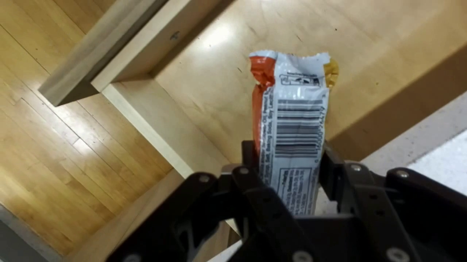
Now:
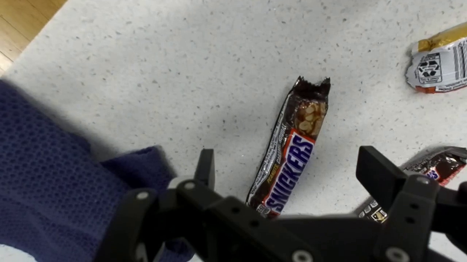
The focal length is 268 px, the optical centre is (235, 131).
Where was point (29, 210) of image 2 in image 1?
out of view
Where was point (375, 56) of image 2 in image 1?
out of view
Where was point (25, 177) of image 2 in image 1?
out of view
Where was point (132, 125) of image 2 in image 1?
out of view
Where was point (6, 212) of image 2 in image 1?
out of view
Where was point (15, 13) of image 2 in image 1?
[96, 117]
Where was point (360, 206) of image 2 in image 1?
out of view
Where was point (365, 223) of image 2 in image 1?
on the gripper
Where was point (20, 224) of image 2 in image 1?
out of view
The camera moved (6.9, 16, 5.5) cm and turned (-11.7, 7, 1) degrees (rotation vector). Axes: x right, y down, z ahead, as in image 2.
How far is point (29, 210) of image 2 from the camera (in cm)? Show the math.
In image 1: out of view, so can't triangulate
Depth by eye ≈ 22.4 cm
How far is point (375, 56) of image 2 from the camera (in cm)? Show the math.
In image 1: out of view, so can't triangulate
Depth by eye ≈ 20.1 cm
